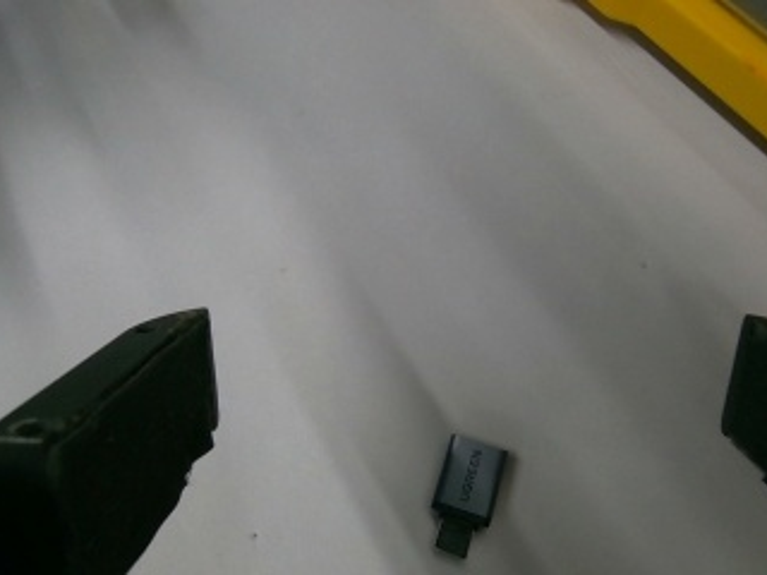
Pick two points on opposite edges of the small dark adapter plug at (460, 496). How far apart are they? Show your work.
Real size ≈ 1.3 cm
Edge pixels: (438, 490), (493, 506)
Size in the image = √((493 − 438)² + (506 − 490)²) = 57 px
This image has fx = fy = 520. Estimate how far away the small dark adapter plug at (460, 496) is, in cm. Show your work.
Distance from the camera = focal length × real size / size in the image = 520 × 1.3 / 57 = 11.9 cm
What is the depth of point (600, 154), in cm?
16.2
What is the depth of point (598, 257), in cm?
15.0
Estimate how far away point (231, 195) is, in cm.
17.2
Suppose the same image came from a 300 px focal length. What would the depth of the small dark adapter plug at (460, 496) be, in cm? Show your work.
Distance from the camera = focal length × real size / size in the image = 300 × 1.3 / 57 = 6.8 cm
